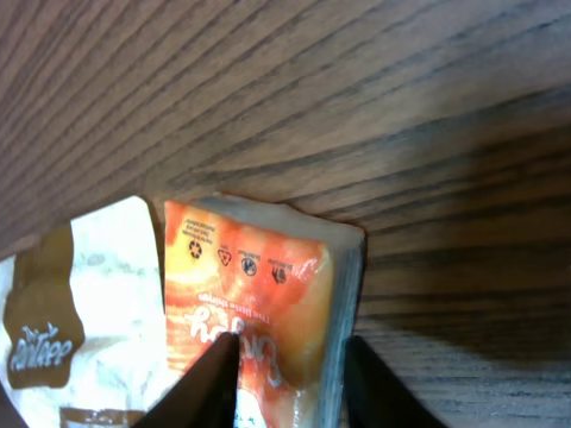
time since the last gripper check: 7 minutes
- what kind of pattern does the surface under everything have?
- streaky wood grain
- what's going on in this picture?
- a couple of small packets are lying on a dark wood-grain surface, with dark gripper tips at the bottom edge.
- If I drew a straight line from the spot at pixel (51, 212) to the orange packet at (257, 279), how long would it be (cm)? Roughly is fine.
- ~13 cm
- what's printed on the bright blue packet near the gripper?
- it's orange, not blue, with lettering and small symbols
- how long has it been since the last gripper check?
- 7 minutes
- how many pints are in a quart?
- two pints
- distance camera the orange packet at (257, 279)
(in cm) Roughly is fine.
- 9 cm from the camera.
